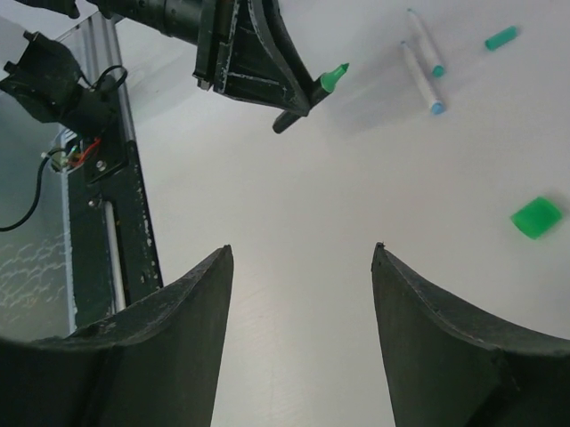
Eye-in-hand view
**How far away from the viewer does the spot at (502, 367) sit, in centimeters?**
~5.1cm.

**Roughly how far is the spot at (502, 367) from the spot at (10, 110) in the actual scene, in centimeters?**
~89.2cm.

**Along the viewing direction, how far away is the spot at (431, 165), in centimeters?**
~37.2cm.

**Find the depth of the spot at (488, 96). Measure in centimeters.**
~37.5cm.

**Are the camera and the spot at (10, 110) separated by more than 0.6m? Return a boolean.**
True

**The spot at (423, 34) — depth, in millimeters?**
~426mm.

